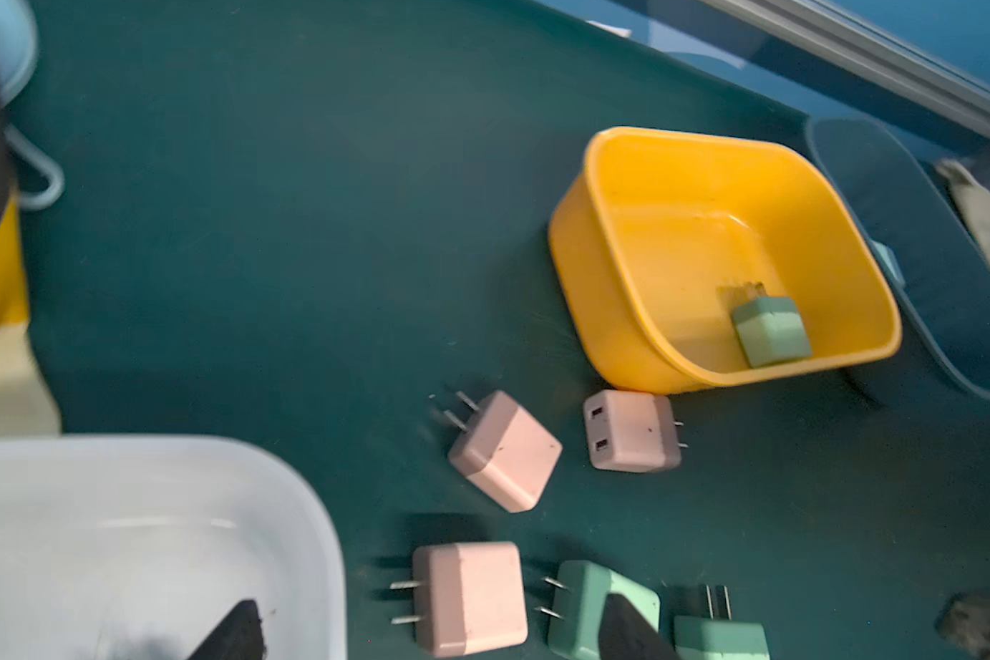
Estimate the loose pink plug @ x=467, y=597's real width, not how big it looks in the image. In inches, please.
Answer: about 1.9 in
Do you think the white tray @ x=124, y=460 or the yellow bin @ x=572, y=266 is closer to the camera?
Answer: the white tray
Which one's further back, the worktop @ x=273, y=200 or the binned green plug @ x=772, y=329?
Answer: the binned green plug
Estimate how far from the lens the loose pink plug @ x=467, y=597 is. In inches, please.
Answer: about 8.0 in
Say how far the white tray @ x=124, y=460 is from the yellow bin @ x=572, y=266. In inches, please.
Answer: about 9.5 in
